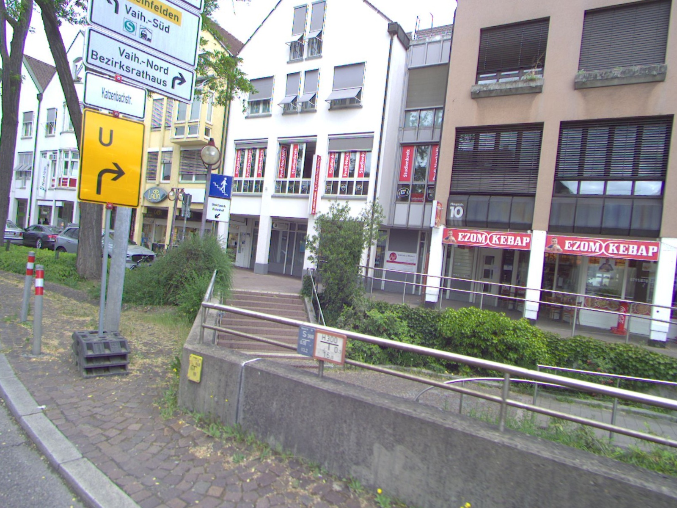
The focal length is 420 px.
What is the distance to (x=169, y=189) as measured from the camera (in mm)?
26329

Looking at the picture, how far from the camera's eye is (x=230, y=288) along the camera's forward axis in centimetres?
788

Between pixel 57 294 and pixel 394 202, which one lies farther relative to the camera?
pixel 394 202

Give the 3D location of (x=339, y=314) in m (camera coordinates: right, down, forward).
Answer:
(0.04, 1.91, 13.67)

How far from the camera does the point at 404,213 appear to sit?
65.1 ft

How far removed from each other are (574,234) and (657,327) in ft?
11.3

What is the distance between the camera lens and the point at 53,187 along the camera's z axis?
33448 mm

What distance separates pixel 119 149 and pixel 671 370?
36.8 feet

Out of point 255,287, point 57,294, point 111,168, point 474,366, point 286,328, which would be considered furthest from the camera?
point 255,287

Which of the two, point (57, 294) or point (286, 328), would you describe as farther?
point (286, 328)

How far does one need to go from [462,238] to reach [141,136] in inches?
475

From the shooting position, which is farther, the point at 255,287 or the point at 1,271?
the point at 255,287

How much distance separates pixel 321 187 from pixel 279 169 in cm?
318

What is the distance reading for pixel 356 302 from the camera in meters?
13.2

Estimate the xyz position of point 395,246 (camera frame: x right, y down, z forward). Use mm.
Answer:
(2885, -352, 21300)

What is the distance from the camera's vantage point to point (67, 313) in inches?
271

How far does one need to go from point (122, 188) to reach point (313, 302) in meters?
11.2

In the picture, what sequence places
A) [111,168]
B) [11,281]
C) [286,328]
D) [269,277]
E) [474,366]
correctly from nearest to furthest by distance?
[111,168] → [11,281] → [474,366] → [286,328] → [269,277]

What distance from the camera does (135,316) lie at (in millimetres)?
7211

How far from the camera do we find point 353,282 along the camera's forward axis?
46.9ft

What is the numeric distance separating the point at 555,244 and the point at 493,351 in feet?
14.1

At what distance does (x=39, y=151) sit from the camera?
1364 inches

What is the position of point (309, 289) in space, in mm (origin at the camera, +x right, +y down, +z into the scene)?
(-1057, 1271, 15412)
